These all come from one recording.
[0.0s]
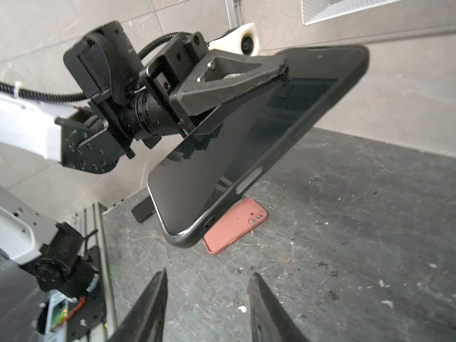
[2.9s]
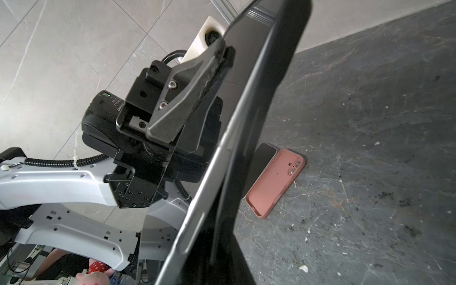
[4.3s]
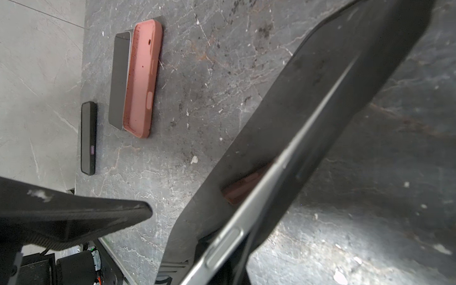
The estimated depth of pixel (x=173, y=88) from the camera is 264 millimeters.
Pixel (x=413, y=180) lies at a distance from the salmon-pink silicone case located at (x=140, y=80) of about 327 millimeters.
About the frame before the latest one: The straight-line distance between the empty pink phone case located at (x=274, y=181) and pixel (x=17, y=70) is 778 millimeters.
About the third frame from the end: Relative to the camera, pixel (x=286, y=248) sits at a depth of 372 millimeters.
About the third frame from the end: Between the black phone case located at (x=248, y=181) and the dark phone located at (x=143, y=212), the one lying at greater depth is the dark phone.
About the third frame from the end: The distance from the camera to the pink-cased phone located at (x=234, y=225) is 432 millimeters.
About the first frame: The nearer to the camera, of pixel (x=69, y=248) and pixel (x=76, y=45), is pixel (x=76, y=45).
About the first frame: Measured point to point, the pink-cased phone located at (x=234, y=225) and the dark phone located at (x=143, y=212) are 275 millimeters apart.
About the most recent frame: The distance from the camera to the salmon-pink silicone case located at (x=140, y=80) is 319 millimeters.
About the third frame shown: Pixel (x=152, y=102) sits 298 millimeters from the camera.
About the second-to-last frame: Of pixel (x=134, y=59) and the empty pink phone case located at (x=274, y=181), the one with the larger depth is pixel (x=134, y=59).
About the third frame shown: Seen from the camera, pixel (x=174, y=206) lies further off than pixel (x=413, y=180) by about 145 millimeters.
